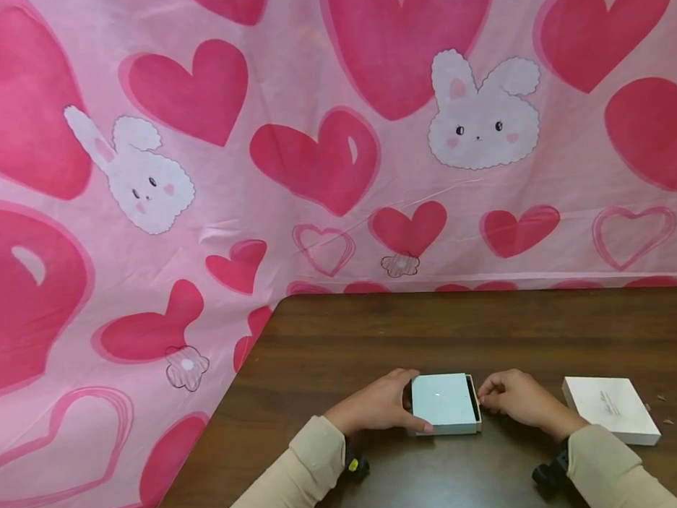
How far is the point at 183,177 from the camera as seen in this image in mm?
606

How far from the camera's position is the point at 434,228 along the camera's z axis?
2.171 feet

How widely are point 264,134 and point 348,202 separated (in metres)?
0.198

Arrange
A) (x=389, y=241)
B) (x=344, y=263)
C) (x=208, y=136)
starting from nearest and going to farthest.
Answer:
1. (x=208, y=136)
2. (x=389, y=241)
3. (x=344, y=263)

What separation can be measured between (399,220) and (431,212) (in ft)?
0.218

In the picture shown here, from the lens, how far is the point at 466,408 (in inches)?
19.52

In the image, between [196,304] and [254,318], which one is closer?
[196,304]

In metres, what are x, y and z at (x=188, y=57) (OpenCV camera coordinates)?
(-0.212, -0.312, 0.505)

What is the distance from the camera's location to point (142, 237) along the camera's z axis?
49.7 centimetres

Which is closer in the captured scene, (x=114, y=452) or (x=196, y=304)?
(x=114, y=452)

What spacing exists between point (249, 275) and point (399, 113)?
482mm

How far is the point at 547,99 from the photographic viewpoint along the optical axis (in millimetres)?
475

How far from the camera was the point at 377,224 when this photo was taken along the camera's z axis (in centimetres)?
68.1

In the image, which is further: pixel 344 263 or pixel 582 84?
pixel 344 263

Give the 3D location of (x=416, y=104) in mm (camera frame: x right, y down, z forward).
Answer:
(125, -266, 519)

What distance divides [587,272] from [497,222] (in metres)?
0.250

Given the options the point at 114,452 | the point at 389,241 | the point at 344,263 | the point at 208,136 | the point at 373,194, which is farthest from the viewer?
the point at 344,263

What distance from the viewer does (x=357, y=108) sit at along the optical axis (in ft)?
1.787

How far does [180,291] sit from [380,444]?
414 mm

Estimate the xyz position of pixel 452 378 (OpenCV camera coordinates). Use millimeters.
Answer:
(191, 232, 545)

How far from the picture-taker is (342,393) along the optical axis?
2.040 ft

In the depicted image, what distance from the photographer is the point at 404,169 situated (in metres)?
0.591

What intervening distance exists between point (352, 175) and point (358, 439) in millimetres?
506
